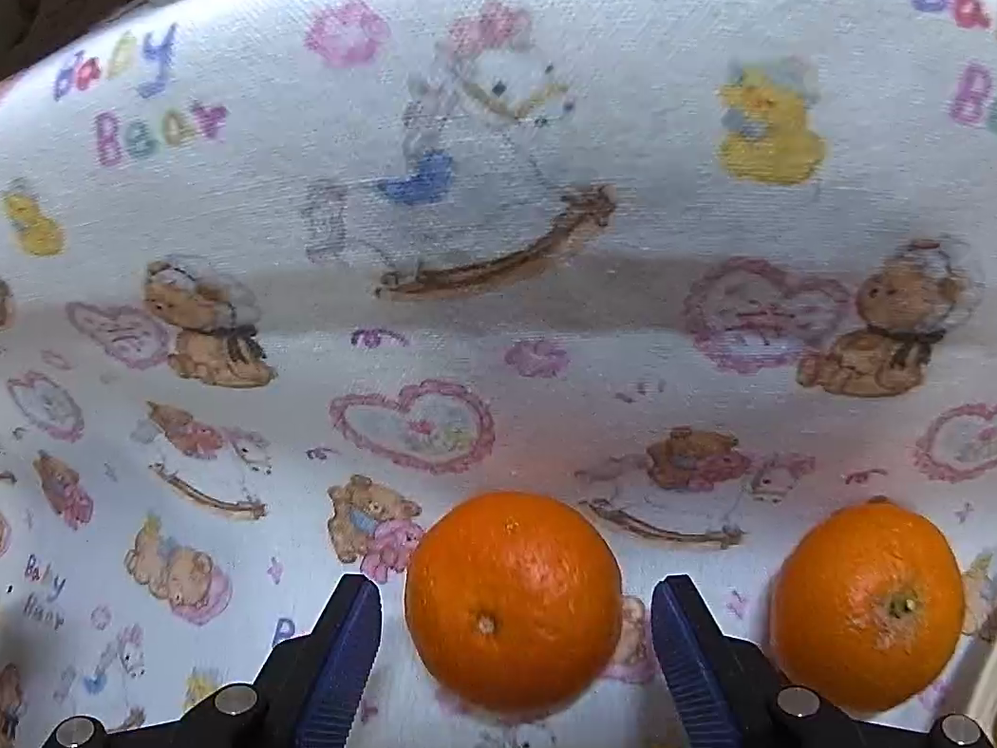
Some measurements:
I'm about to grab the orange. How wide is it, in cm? 4.7 centimetres
